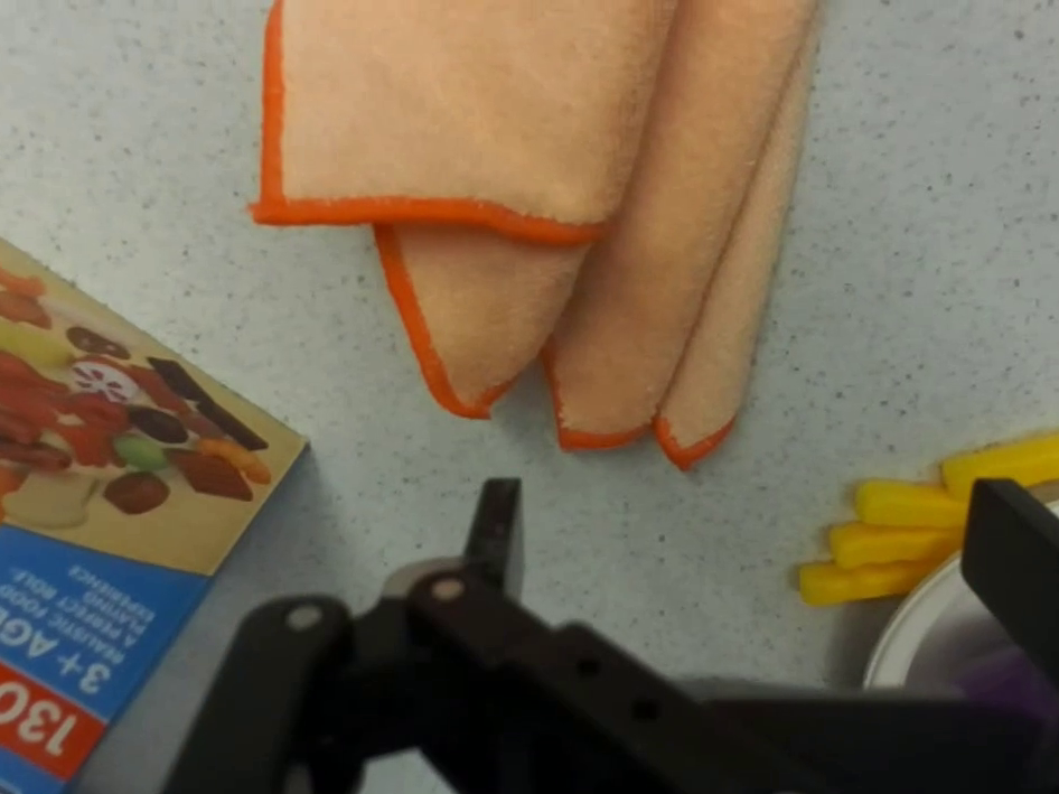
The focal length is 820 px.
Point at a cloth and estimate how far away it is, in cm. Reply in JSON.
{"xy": [465, 102], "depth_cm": 18.7}
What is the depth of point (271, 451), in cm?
26.8
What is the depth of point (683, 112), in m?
0.202
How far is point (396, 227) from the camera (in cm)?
20.2
